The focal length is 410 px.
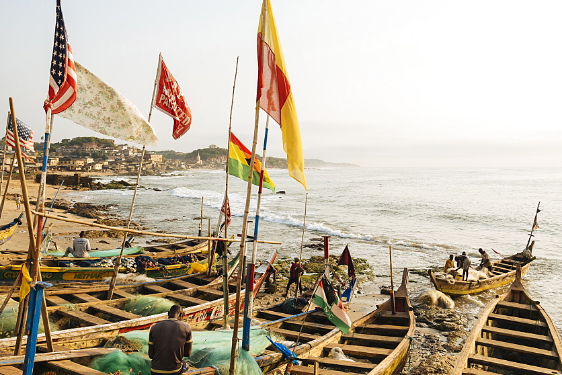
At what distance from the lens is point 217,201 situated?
2339 inches

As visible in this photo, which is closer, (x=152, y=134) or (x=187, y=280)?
(x=152, y=134)

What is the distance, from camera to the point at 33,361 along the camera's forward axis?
5051 mm

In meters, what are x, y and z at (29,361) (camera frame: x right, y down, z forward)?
(-3.01, 2.09, 5.04)

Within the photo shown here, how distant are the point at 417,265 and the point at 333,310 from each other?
650 inches

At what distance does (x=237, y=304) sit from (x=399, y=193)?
75044 mm

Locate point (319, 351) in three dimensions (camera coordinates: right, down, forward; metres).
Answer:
(0.80, 3.38, 8.41)

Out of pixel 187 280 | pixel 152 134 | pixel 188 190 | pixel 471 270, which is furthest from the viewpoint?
pixel 188 190

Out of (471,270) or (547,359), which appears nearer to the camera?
(547,359)

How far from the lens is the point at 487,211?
50961 mm

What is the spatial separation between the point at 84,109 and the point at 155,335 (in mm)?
3730

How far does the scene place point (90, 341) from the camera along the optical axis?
7.79 metres

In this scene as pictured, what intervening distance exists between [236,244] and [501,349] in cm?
1863

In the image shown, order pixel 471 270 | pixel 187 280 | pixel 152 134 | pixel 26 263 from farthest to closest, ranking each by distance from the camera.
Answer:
1. pixel 471 270
2. pixel 187 280
3. pixel 152 134
4. pixel 26 263

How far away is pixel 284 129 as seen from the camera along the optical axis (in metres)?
5.89

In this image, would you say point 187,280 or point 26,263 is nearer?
point 26,263

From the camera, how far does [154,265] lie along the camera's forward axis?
1473 centimetres

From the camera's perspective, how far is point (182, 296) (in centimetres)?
1119

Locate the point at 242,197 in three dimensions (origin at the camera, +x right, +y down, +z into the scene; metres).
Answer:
(-6.49, 1.63, 69.19)

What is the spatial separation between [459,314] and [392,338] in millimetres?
6878

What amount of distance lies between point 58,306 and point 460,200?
2529 inches

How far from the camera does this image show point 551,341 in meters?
8.53

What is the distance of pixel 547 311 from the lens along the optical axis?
50.9 feet
